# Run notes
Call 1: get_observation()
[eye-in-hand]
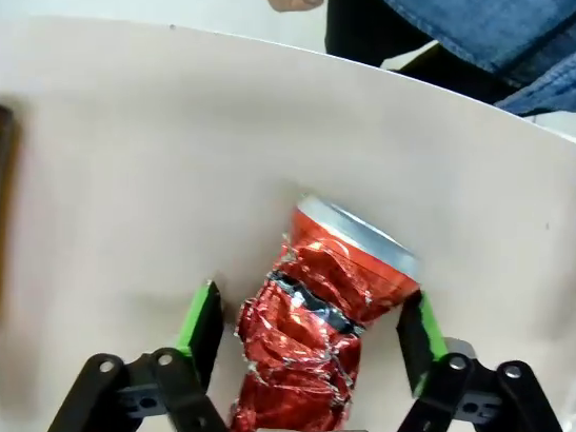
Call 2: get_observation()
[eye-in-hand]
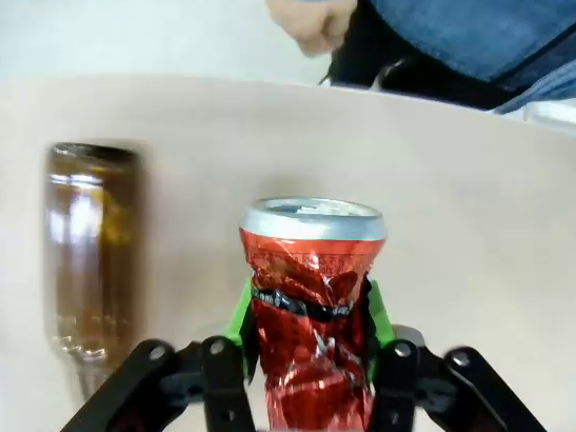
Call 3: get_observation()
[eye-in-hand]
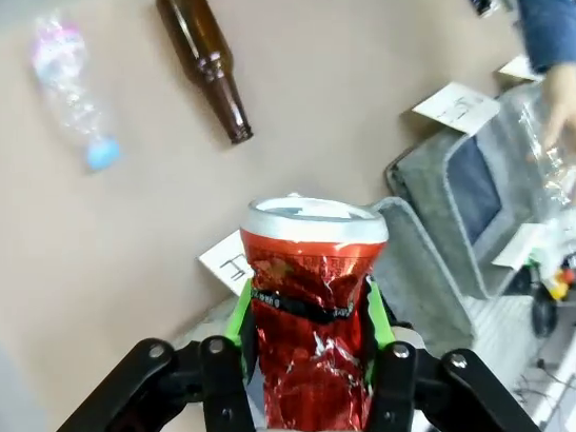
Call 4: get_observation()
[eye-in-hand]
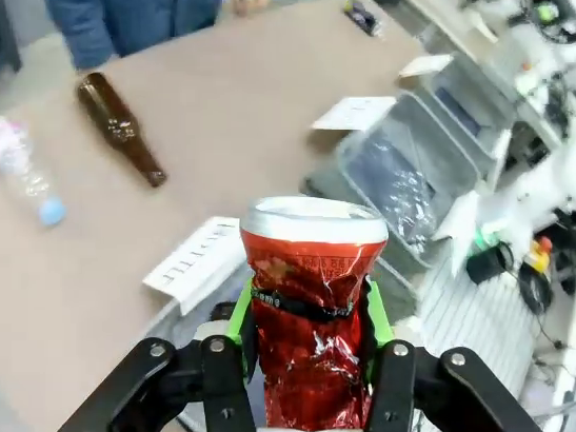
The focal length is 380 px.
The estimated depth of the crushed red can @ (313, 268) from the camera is 11.8 cm.
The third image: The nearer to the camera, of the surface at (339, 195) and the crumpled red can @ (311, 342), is the crumpled red can @ (311, 342).
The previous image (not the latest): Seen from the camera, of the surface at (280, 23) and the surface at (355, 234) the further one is the surface at (280, 23).
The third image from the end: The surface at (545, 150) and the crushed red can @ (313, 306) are 21.2 cm apart.
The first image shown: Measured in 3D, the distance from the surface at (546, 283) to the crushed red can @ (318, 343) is 13.0 cm.
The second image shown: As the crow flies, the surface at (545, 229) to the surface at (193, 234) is 23.7 cm.
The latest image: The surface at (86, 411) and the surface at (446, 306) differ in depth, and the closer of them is the surface at (86, 411).
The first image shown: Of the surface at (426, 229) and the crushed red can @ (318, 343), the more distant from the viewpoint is the surface at (426, 229).
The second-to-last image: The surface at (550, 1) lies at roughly 36.4 cm from the camera.
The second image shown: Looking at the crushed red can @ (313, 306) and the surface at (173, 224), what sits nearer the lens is the crushed red can @ (313, 306).
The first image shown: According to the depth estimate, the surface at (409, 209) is 15.7 cm from the camera.
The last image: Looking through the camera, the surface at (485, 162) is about 68.8 cm away.
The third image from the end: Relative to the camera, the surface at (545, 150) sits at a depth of 22.1 cm.
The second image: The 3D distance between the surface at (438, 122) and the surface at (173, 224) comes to 17.2 cm.
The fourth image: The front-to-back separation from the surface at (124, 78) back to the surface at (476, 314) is 27.7 cm.
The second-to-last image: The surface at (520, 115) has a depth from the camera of 55.4 cm.
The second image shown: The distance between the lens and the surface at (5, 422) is 22.9 cm.
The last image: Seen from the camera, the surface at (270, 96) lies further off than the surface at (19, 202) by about 24.7 cm.
